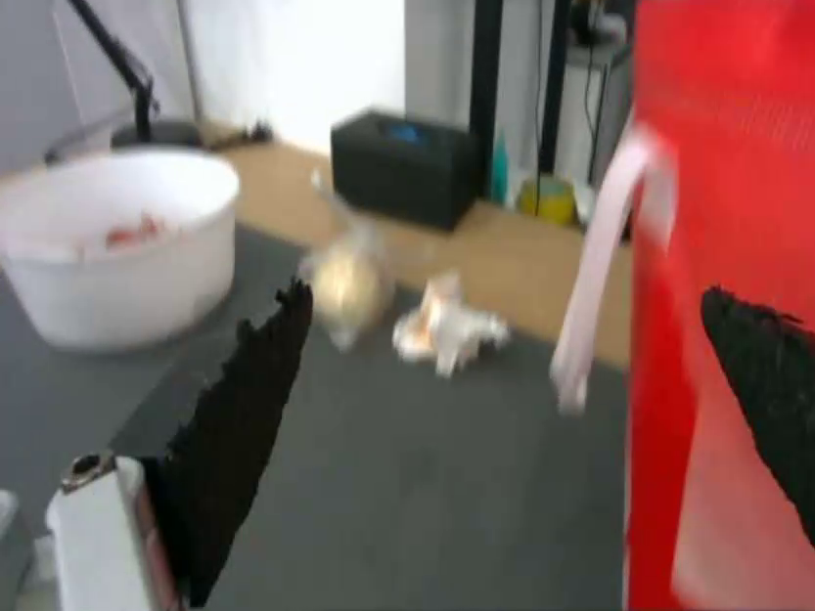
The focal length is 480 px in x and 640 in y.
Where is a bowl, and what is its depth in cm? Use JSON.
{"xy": [93, 290], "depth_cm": 42.9}
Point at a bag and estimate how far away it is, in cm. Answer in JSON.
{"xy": [788, 108], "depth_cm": 10.9}
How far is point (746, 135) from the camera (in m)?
0.119
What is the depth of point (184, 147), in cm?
88.6
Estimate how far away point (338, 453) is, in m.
0.402
